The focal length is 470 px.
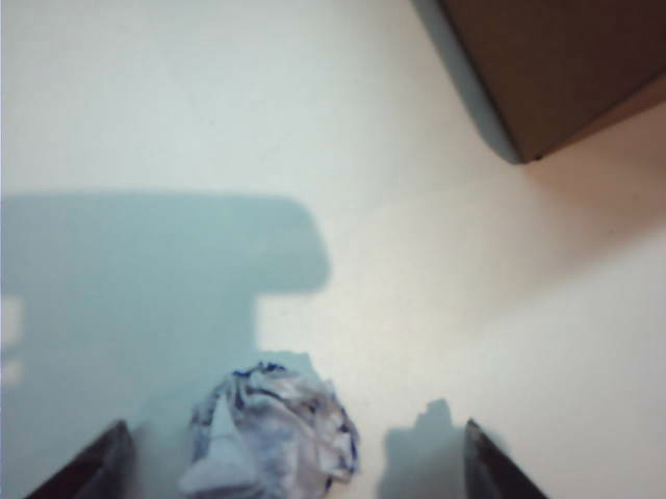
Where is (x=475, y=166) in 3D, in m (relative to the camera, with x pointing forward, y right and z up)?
(0.125, 0.035, 0.022)

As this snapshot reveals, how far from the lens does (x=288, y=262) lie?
4.63 inches

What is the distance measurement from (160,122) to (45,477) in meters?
0.087

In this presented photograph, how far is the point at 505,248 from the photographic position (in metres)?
0.123

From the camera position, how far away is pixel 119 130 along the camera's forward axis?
0.386 ft

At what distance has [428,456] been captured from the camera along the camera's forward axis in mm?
115

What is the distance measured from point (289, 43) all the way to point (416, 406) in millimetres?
99

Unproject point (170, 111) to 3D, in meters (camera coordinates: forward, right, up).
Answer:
(0.119, -0.043, 0.035)

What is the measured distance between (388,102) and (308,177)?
30 mm

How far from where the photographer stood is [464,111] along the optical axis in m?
0.127

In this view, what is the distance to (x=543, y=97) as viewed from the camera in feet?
0.342

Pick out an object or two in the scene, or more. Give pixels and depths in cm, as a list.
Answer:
- box [562, 73]: 9.6 cm

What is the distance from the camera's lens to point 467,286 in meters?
0.121

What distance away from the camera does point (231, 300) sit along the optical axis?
0.115 metres

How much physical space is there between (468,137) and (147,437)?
4.29 inches
